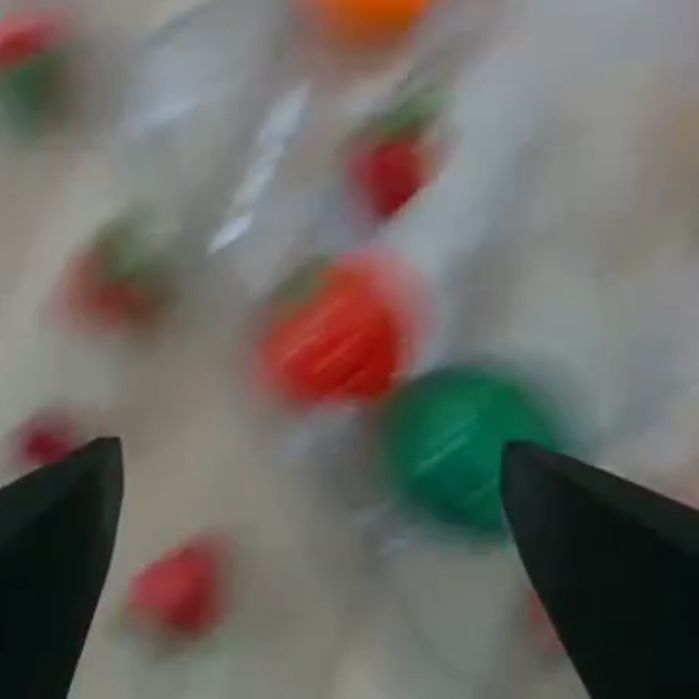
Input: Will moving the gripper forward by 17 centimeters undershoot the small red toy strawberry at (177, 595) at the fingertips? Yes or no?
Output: No.
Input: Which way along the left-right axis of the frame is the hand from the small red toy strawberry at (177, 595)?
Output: Right.
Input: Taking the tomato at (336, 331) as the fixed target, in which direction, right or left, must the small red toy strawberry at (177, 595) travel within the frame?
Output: Right.
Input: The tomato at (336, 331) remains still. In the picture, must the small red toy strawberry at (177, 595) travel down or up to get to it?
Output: Up.
